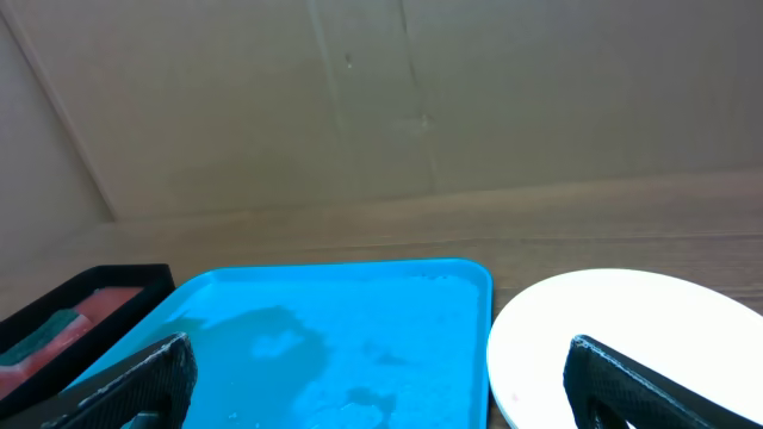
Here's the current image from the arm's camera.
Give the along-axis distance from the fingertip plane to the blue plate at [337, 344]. Estimated 8.3 in.
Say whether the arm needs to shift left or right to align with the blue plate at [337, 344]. For the blue plate at [337, 344], it's left.
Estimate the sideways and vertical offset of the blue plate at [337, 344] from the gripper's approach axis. You'd move 1.6 in to the left and 7.7 in down.
